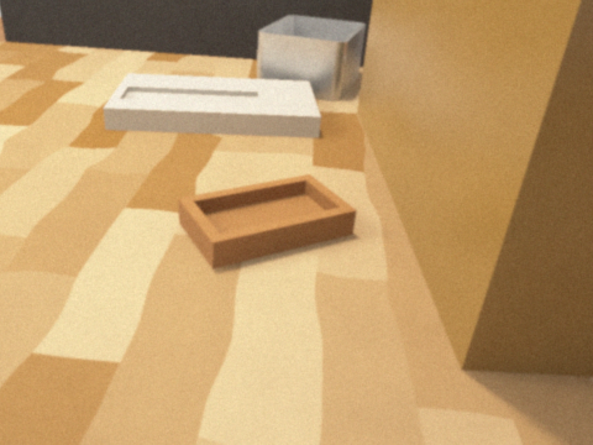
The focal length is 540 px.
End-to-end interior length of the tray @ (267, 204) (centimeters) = 9.0 centimetres
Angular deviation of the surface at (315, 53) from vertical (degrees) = 0°
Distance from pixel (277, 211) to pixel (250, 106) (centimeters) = 18.7 centimetres
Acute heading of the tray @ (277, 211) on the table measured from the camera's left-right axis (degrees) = 30°
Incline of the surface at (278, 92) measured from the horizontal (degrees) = 0°
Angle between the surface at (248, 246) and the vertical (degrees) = 0°
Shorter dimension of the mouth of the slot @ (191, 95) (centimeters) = 4.2 centimetres
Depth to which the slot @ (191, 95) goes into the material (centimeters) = 0.6 centimetres
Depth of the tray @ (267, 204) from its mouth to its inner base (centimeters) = 1.2 centimetres
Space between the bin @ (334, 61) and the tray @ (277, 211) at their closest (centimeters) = 24.9 centimetres
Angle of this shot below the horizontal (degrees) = 30°
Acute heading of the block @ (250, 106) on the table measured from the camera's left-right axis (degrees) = 4°
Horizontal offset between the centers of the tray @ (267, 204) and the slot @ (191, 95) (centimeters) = 23.7 centimetres
